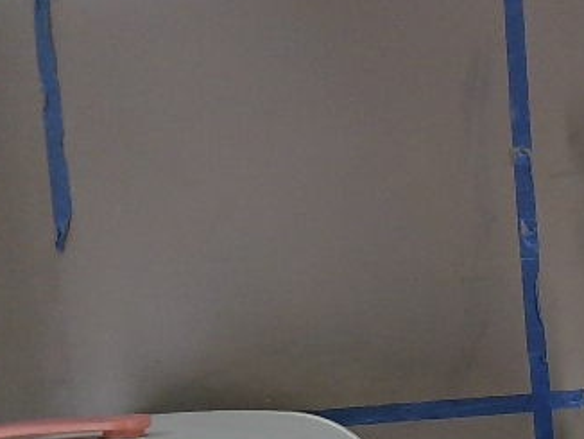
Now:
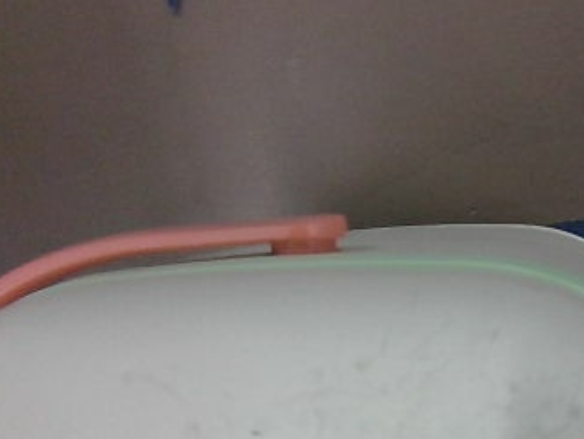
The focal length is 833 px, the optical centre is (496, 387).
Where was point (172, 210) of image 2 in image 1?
[42, 388]
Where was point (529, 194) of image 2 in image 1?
[308, 389]
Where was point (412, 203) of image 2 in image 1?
[225, 391]
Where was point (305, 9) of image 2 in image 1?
[155, 258]
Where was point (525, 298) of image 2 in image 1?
out of view
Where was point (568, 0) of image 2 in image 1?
[337, 266]
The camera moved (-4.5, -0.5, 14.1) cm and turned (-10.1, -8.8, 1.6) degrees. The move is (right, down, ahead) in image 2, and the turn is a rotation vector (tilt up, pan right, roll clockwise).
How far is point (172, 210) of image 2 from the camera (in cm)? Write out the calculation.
Same point in image 1: (42, 388)
Lens distortion: small
With the camera's turn undone = (42, 388) rotated by (10.1, 8.8, -1.6) degrees = (190, 255)
Shift in y = 255 − 210 = 45 px
Pixels from centre = 255 − 387 = -132 px
Depth = (focal length × move down − pixels from centre × move ahead) ÷ shift = (833 × (-0.5) − (-132) × 14.1) ÷ 45 = (-416.5 − (-1861.2)) ÷ 45 = 1444.7 ÷ 45 = 32.1 cm
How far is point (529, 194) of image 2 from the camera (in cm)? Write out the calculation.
Same point in image 1: (308, 389)
Lens distortion: small
With the camera's turn undone = (308, 389) rotated by (10.1, 8.8, -1.6) degrees = (436, 246)
Shift in x = 436 − 529 = -93 px
Pixels from centre = 436 − 496 = -60 px
Depth = (focal length × move right − pixels from centre × move ahead) ÷ shift = (833 × (-4.5) − (-60) × 14.1) ÷ (-93) = (-3748.5 − (-846)) ÷ (-93) = -2902.5 ÷ (-93) = 31.2 cm
